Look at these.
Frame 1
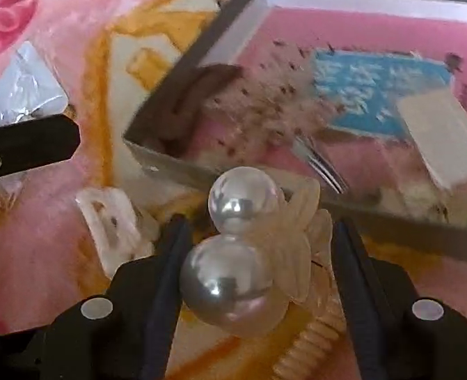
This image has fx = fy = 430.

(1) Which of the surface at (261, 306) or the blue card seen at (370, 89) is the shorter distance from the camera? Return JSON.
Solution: {"estimate": "surface at (261, 306)"}
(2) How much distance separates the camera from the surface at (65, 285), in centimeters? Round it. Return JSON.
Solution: {"estimate_cm": 28}
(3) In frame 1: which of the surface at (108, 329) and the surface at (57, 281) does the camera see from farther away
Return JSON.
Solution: {"estimate": "surface at (57, 281)"}
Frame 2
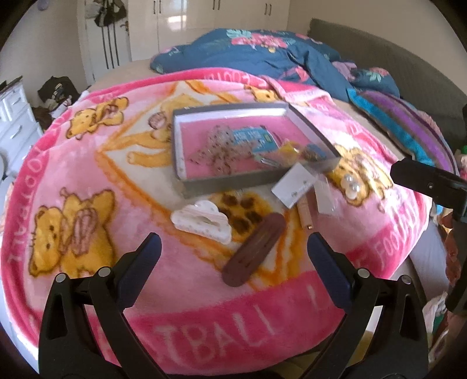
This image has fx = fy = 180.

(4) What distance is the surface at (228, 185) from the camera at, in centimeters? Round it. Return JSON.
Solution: {"estimate_cm": 27}
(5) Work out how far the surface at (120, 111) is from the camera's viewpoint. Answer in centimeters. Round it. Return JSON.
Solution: {"estimate_cm": 43}
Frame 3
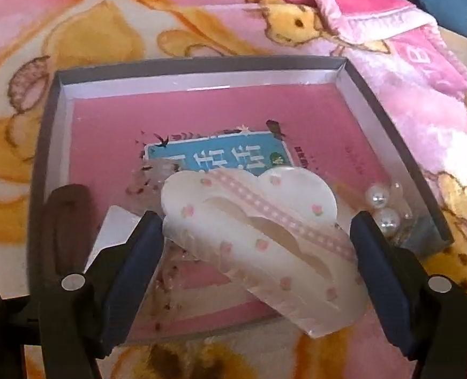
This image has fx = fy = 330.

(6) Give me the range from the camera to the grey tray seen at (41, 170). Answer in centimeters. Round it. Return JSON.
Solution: {"estimate_cm": 21}
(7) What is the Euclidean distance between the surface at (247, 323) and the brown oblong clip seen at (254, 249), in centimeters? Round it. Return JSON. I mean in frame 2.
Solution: {"estimate_cm": 9}
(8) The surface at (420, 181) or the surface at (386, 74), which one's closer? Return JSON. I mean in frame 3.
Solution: {"estimate": "surface at (420, 181)"}
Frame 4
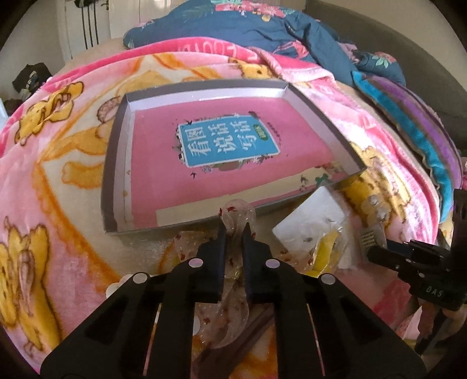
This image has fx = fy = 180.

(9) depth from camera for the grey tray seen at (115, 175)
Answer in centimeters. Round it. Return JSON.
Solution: {"estimate_cm": 16}
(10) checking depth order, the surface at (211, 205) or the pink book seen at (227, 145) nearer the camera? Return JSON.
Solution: {"estimate": "surface at (211, 205)"}
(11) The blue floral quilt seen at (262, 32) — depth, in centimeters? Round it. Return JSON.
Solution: {"estimate_cm": 39}
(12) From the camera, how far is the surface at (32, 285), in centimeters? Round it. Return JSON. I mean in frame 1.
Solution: {"estimate_cm": 28}
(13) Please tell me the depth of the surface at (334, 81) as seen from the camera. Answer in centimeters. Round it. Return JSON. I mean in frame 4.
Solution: {"estimate_cm": 47}
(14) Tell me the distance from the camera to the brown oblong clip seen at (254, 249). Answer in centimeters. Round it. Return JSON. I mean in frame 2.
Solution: {"estimate_cm": 21}
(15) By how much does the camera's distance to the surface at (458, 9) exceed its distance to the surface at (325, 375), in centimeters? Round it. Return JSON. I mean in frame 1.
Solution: {"estimate_cm": 11}
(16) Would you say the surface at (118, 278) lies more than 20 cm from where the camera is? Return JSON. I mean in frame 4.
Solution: {"estimate": false}
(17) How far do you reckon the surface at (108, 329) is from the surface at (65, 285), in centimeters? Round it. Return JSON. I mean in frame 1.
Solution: {"estimate_cm": 22}
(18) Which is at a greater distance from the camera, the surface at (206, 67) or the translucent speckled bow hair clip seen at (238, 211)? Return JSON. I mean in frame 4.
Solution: {"estimate": "surface at (206, 67)"}
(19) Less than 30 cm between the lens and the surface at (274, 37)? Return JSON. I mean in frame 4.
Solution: {"estimate": false}
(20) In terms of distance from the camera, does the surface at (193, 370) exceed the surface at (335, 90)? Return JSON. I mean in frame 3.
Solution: {"estimate": false}
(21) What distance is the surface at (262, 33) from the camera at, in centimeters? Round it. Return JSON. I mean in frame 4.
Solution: {"estimate_cm": 39}
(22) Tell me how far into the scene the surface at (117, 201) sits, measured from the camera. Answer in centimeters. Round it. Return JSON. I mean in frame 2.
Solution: {"estimate_cm": 24}
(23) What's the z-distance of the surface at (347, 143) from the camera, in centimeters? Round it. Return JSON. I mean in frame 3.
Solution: {"estimate_cm": 31}
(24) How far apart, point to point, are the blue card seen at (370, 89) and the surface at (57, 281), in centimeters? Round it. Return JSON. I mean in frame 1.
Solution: {"estimate_cm": 27}
